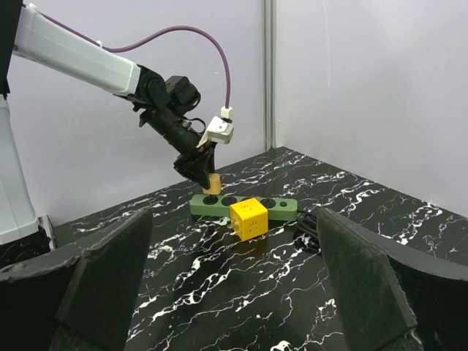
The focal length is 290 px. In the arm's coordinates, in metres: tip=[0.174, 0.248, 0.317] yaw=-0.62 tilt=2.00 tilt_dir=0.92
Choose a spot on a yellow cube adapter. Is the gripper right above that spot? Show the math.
Yellow cube adapter: at (249, 215)
Where the gripper would land: below the picture
Error right in the picture ≈ 0.009 m
Error up in the picture ≈ 0.357 m
Picture right, in the arm's axes = (cos(yaw), sin(yaw)) = (cos(-0.62), sin(-0.62)) = (0.814, -0.581)
Picture up, in the arm's axes = (-sin(yaw), cos(yaw)) = (0.581, 0.814)
Move = error right * picture right + error up * picture up = 0.009 * (0.814, -0.581) + 0.357 * (0.581, 0.814) = (0.215, 0.285) m
Goal = tip + move = (0.174, 0.248) + (0.215, 0.285) = (0.389, 0.533) m
Length of the move = sqrt(0.215^2 + 0.285^2) = 0.357 m
Lined up (within 0.02 m)? 0.357 >= 0.02, so no
